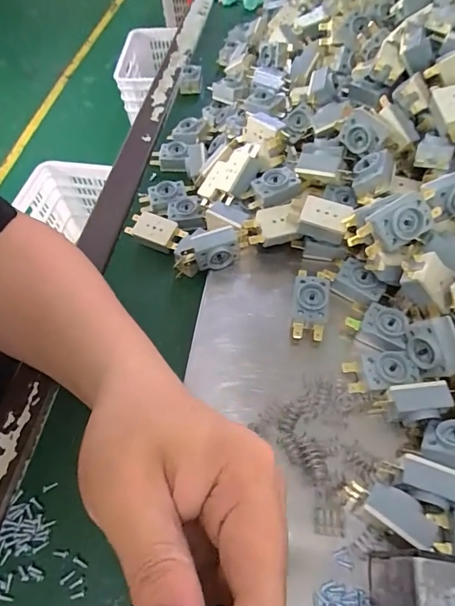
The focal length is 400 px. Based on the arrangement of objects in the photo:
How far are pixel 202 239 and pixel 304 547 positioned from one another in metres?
0.223

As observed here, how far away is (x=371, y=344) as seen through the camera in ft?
0.952

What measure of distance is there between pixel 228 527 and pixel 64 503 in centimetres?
18.9

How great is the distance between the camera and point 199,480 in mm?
146

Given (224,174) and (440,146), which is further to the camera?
(224,174)

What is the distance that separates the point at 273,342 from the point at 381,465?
0.353 ft

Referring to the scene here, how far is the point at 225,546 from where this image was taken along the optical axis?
0.430 ft

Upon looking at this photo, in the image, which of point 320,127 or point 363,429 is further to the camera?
point 320,127

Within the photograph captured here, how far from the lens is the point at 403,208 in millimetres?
267

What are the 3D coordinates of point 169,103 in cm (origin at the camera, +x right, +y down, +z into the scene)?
(-7.6, -26.3, 53.1)

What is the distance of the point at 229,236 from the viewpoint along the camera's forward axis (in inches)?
12.84

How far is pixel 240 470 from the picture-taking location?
14.2cm

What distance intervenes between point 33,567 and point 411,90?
0.436m

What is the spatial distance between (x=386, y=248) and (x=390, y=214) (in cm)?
2.5

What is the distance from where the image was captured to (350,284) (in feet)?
1.016

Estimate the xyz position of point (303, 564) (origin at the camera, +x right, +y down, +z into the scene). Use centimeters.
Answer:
(4.3, 14.8, 23.0)

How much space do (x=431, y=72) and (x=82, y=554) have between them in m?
0.440

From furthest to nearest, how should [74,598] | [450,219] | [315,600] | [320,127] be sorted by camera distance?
[320,127] > [450,219] > [74,598] > [315,600]

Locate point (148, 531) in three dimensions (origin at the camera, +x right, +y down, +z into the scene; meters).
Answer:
(-0.026, 0.075, 0.135)

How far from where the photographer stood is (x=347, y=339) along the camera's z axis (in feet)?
1.013

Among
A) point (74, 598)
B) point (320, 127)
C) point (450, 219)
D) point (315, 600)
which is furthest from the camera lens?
point (320, 127)

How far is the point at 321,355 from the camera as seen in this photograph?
30.0cm

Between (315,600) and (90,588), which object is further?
(90,588)
